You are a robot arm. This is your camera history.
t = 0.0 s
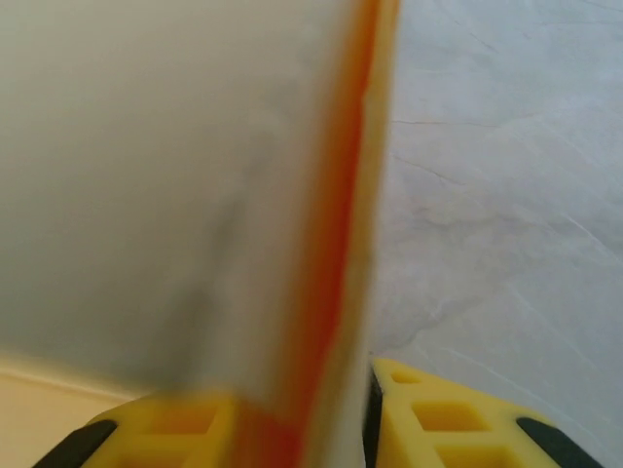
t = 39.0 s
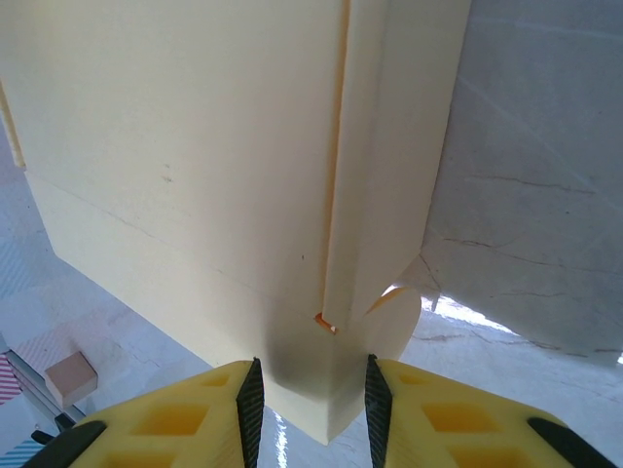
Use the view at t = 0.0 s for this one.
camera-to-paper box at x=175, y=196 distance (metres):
0.145
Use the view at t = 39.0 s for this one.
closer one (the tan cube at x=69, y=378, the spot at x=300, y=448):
spot at x=300, y=448
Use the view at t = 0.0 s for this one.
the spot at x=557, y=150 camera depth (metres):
0.141
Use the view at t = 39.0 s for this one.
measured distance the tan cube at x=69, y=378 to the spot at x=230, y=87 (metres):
0.350
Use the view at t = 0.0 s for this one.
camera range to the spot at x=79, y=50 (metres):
0.166
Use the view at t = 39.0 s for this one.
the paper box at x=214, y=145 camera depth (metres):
0.083
